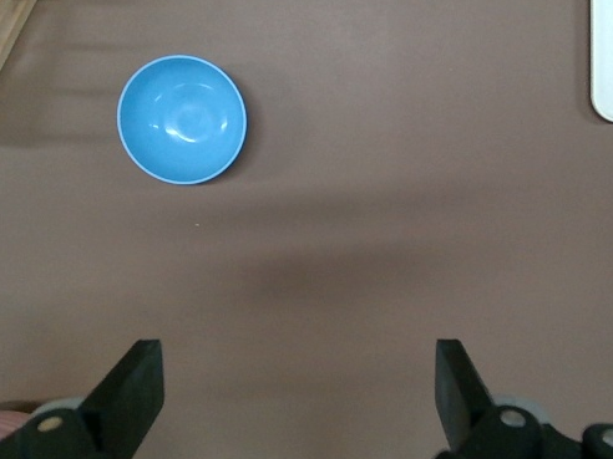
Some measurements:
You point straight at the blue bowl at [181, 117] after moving 15.6 centimetres left and 8.7 centimetres up.
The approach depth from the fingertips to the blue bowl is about 38.0 centimetres.
